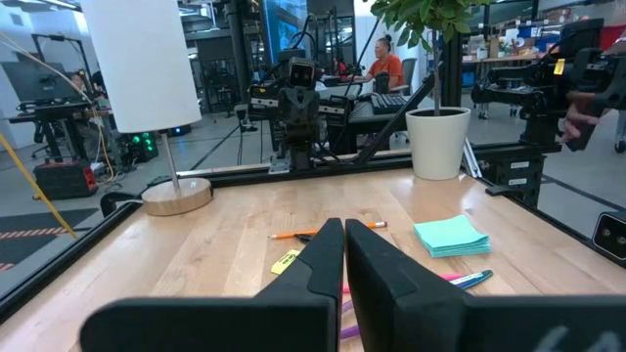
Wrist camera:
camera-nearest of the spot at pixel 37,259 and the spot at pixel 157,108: The spot at pixel 157,108
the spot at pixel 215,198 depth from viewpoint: 686 millimetres
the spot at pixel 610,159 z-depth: 3126 millimetres
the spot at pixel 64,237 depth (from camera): 2591 millimetres
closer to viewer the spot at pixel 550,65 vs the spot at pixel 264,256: The spot at pixel 264,256
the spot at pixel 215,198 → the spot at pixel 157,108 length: 219 millimetres
